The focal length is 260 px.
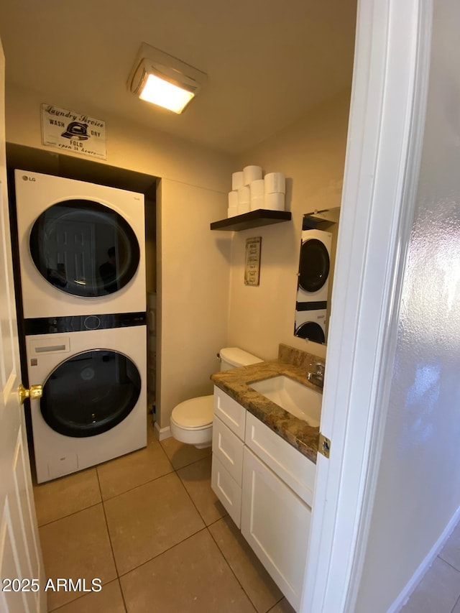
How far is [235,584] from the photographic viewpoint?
119 cm

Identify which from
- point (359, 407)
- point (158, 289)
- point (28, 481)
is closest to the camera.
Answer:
point (359, 407)

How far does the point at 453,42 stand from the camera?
1.94ft

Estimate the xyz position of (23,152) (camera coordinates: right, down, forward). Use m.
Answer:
(-1.28, -0.96, 1.59)

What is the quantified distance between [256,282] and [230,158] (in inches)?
43.2

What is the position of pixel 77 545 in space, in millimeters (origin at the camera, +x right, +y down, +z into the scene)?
(-795, 1247, 1334)

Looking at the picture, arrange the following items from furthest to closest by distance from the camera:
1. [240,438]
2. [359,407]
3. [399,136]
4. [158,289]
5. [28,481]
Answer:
[158,289]
[240,438]
[28,481]
[359,407]
[399,136]

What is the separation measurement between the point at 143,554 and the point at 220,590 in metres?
0.42

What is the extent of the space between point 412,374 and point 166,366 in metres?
1.74

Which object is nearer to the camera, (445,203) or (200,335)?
(445,203)

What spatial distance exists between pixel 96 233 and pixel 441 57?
169 cm

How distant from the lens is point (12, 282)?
861mm

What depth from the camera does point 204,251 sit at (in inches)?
84.4

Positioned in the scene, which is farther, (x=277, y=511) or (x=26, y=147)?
(x=26, y=147)

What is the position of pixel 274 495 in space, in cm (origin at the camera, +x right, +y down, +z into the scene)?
(19, 80, 109)

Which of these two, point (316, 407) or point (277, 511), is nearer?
point (277, 511)

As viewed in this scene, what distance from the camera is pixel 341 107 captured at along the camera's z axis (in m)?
1.38

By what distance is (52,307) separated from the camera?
1.54m

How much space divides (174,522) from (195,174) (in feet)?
7.70

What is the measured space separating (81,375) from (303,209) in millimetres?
1808

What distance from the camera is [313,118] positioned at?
1535 millimetres

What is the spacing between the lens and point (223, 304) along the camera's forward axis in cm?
232

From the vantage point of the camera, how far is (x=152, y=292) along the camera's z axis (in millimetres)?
2369
